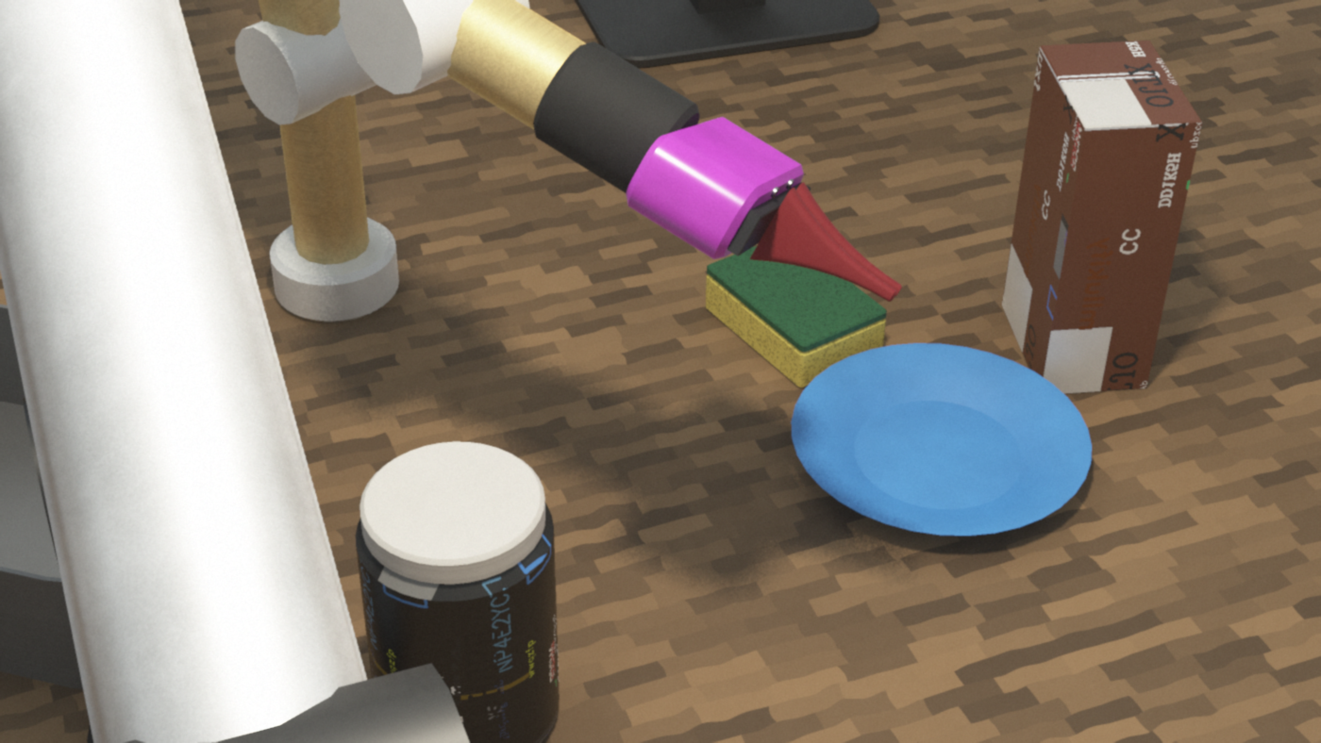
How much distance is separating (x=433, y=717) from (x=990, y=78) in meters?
1.140

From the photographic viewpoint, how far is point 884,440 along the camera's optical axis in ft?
3.678

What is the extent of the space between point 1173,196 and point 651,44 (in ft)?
1.675

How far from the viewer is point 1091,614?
40.10 inches

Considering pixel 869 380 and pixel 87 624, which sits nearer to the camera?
pixel 87 624

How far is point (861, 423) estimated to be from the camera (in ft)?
3.714

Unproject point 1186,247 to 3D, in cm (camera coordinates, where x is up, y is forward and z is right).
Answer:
(8.2, 128.6, 34.6)

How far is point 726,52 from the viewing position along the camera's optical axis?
1.476 meters

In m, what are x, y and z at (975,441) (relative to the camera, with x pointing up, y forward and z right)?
(-0.040, 1.121, 0.181)

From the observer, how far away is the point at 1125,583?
3.403 feet

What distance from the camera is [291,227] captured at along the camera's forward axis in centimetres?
123.1

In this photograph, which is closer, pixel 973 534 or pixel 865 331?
pixel 973 534

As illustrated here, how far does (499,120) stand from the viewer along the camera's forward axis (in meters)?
1.404

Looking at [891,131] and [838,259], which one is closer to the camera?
[838,259]

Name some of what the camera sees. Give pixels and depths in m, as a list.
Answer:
- sponge [794,314]: 1.167 m
- plate [941,439]: 1.122 m

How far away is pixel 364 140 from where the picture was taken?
4.532 feet

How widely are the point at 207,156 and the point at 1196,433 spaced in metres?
0.780

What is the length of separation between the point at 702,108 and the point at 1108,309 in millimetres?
403
